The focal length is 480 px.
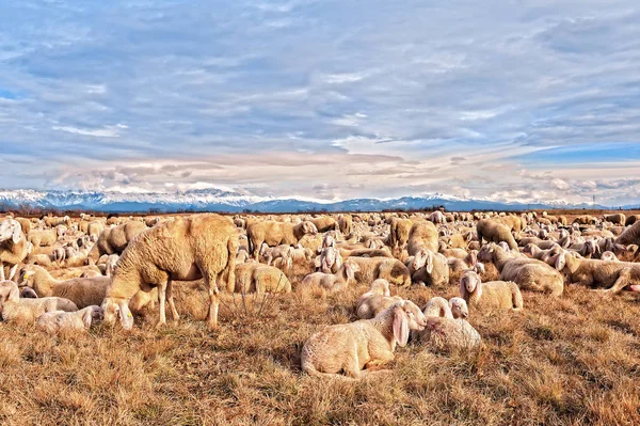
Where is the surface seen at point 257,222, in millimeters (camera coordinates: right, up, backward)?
(-2870, -441, -22250)

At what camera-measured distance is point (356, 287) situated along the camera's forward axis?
11.9m

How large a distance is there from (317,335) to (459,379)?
1844 millimetres

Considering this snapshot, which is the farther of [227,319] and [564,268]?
[564,268]

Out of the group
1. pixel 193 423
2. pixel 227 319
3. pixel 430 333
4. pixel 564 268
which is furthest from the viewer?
pixel 564 268

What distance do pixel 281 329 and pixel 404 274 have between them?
19.6 feet

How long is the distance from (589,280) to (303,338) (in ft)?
29.0

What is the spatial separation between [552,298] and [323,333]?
660 cm

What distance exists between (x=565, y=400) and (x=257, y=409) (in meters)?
3.41

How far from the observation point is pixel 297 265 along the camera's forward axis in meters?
17.5

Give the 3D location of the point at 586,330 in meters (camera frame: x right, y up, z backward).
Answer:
(4.35, -1.92, -7.91)

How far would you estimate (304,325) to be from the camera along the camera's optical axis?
324 inches

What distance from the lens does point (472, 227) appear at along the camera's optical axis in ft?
117

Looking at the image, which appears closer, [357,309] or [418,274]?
[357,309]

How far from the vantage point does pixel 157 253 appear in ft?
27.3

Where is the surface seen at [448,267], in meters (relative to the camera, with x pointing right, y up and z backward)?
(3.78, -1.60, -14.22)

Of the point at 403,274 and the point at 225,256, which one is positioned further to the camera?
the point at 403,274

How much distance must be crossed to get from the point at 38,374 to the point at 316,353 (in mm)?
3450

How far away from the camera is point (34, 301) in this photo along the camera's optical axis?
9.23 m

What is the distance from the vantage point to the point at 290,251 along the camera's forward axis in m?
18.2

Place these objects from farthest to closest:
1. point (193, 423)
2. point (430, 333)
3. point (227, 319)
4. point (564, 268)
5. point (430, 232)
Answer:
point (430, 232)
point (564, 268)
point (227, 319)
point (430, 333)
point (193, 423)

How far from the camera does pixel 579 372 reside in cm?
624

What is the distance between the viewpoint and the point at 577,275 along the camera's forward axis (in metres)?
12.6
